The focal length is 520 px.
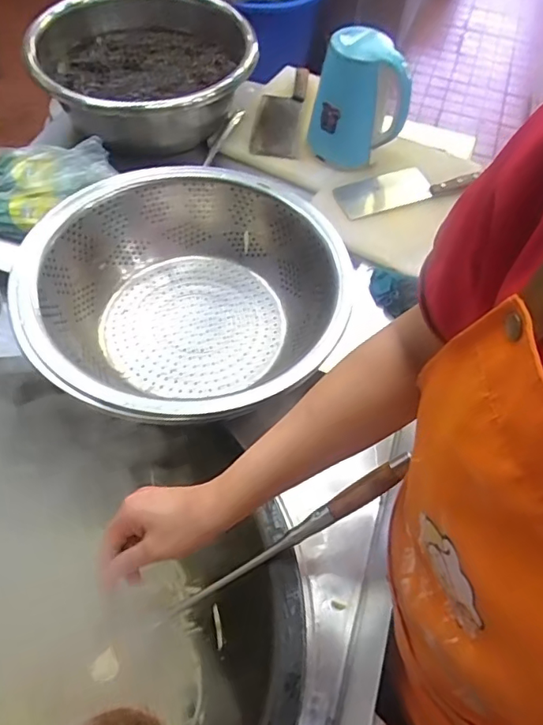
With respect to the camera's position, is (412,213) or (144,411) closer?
(144,411)

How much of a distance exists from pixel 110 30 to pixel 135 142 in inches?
12.03

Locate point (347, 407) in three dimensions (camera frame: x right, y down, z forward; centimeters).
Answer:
(7.1, 4.2, 48.8)

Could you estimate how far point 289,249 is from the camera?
33.86 inches

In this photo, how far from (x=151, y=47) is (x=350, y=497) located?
109.0 cm

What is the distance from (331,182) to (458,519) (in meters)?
0.923

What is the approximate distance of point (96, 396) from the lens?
2.023 ft

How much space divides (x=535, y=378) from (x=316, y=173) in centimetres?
96.1

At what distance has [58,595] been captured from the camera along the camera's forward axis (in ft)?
2.644

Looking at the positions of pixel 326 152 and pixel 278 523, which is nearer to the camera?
pixel 278 523

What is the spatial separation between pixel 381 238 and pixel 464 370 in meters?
0.755

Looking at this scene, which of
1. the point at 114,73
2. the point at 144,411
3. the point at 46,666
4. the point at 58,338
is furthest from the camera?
the point at 114,73

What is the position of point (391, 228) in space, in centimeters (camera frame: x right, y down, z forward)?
(23.3, -26.1, 102.2)

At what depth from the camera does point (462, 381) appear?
309 mm

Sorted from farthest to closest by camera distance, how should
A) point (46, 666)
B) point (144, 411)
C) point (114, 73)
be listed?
point (114, 73), point (46, 666), point (144, 411)

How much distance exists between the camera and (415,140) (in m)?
1.115

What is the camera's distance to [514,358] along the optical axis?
0.873 feet

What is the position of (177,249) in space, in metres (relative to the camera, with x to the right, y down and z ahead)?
(-0.162, -0.195, 0.907)

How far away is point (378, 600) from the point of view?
0.701 metres

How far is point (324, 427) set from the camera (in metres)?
0.486

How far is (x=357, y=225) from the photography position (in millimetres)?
1033

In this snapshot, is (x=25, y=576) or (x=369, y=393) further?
(x=25, y=576)

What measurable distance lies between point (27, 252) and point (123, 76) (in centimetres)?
62.5
